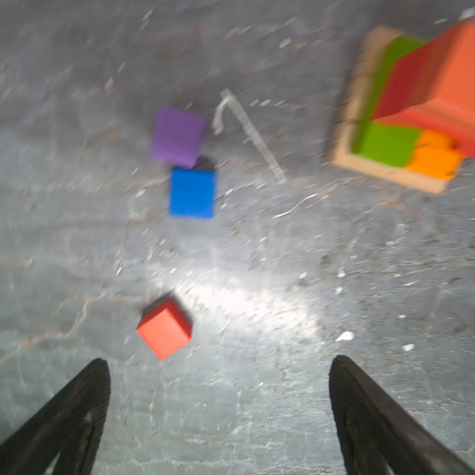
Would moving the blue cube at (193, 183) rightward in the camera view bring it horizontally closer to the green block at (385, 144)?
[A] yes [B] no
A
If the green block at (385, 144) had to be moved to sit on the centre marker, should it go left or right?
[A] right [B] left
B
